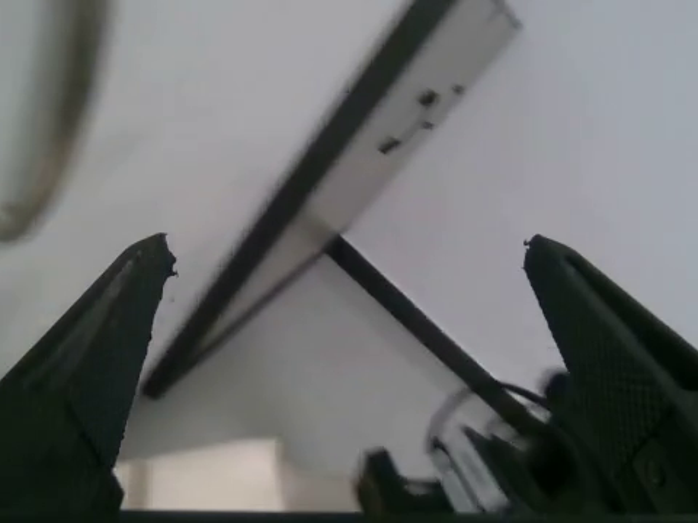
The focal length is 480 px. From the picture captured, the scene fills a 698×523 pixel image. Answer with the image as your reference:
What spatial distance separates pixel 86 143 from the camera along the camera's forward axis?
0.206 metres

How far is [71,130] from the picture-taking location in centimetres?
19.3

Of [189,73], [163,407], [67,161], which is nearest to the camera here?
[67,161]

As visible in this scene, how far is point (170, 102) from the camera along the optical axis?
25.1 centimetres

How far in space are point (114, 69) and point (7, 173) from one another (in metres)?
0.063

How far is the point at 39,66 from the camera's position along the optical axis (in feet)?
0.525

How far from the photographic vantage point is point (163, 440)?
0.872 m

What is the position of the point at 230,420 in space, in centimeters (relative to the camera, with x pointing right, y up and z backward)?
(-25.6, -34.0, -98.3)

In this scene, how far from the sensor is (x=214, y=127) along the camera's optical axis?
0.313 m

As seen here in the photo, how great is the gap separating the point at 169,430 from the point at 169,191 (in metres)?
0.748

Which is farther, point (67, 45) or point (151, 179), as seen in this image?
point (151, 179)

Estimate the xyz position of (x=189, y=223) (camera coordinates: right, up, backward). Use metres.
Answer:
(-0.128, 0.031, -0.367)

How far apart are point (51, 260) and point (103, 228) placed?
0.118 feet

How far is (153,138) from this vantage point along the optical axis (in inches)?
9.99

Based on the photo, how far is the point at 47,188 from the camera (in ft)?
0.650

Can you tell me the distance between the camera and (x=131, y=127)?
230mm

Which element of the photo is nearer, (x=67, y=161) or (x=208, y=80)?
(x=67, y=161)

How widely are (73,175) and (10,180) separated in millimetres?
35

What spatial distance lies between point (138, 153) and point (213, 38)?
0.076 meters

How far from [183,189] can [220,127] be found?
0.051 meters

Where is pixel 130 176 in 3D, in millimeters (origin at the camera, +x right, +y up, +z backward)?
(-123, 48, -253)

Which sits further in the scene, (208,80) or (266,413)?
(266,413)

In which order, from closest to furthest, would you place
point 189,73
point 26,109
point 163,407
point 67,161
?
point 26,109 < point 67,161 < point 189,73 < point 163,407
